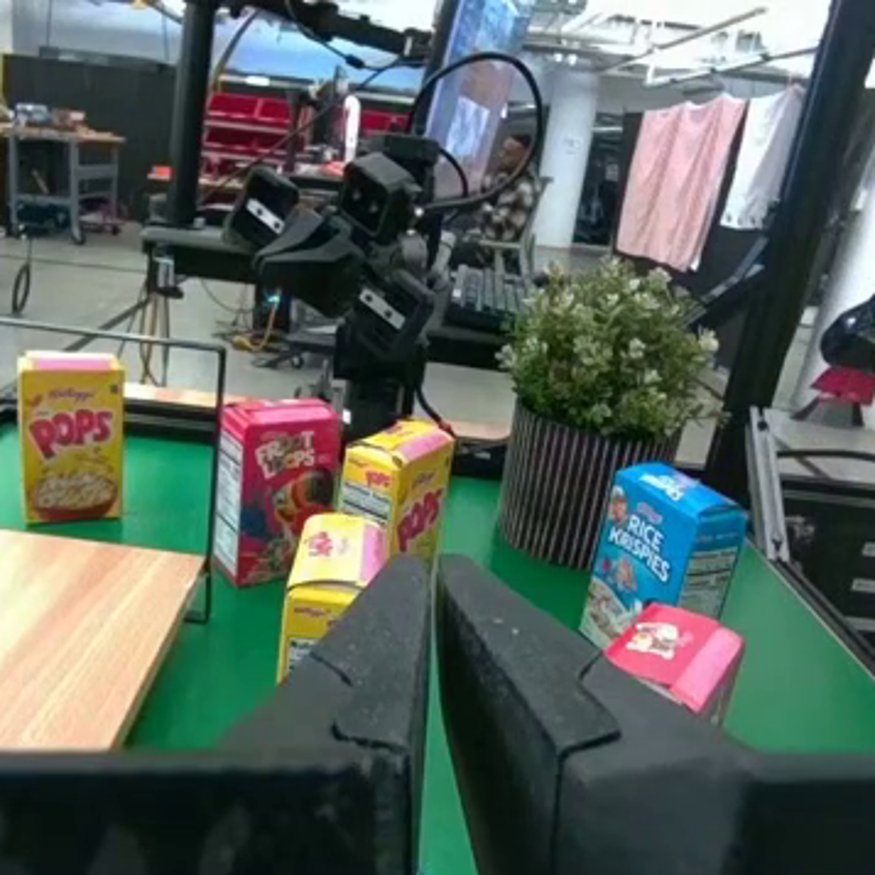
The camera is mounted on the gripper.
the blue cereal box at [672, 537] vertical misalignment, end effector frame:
15.0 centimetres down
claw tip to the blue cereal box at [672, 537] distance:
39.1 centimetres
